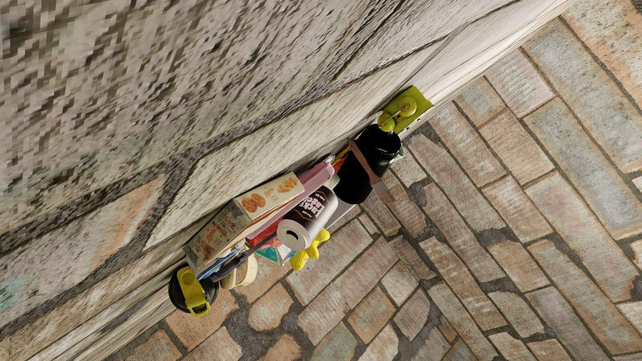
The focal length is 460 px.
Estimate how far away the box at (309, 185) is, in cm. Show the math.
Edges: (246, 238), (333, 157)
Actual size parallel to the image plane ≈ 22.4 cm
Apparent size = √((333 - 246)² + (238 - 157)²) = 119 px
Depth = focal length · actual size / apparent size = 460 · 22.4 / 119 = 86.6 cm
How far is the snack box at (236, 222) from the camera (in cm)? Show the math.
Edges: (187, 259), (294, 175)
Actual size parallel to the image plane ≈ 20.3 cm
Apparent size = √((294 - 187)² + (259 - 175)²) = 136 px
Depth = focal length · actual size / apparent size = 460 · 20.3 / 136 = 68.7 cm
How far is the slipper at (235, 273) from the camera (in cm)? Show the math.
Edges: (221, 287), (257, 258)
Actual size parallel to the image plane ≈ 10.1 cm
Apparent size = √((257 - 221)² + (287 - 258)²) = 46 px
Depth = focal length · actual size / apparent size = 460 · 10.1 / 46 = 101.0 cm
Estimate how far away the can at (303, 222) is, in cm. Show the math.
Edges: (329, 189), (285, 245)
Actual size parallel to the image plane ≈ 13.6 cm
Apparent size = √((329 - 285)² + (245 - 189)²) = 71 px
Depth = focal length · actual size / apparent size = 460 · 13.6 / 71 = 88.1 cm
